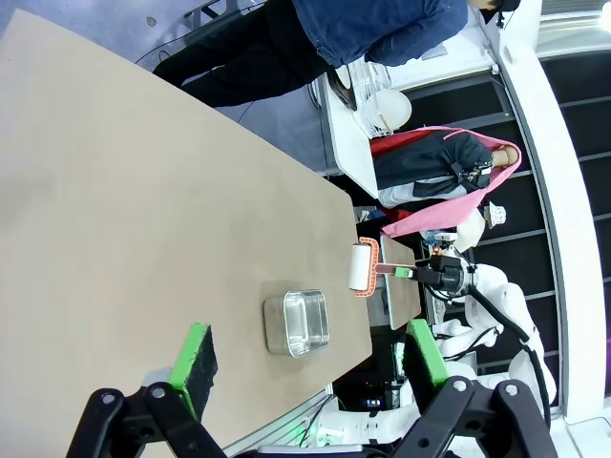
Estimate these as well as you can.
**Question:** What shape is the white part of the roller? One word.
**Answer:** Cylindrical

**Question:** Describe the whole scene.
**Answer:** A tan table with a clear container on it fills much of the view, with black and green gripper fingers at the bottom edge. Another robot arm holds a roller with a white head and an orange frame near the table's edge. In the background are a person in dark trousers and a blue top, some clothing, and white furniture.

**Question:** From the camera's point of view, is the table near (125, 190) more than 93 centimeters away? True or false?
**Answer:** false

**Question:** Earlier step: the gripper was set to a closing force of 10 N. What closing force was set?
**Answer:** 10 N

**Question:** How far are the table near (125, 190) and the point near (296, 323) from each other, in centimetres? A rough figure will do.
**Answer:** ~42 centimeters

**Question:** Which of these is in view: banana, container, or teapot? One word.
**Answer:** Container

